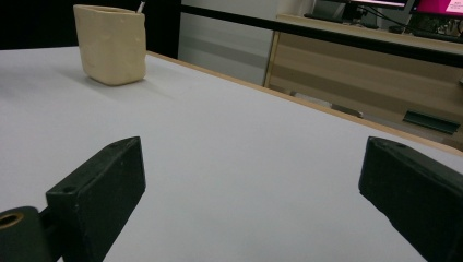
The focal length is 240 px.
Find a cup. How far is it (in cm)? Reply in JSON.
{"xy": [111, 44], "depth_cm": 34.9}
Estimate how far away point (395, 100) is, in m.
1.244
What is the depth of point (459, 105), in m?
1.104
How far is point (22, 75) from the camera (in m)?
0.371
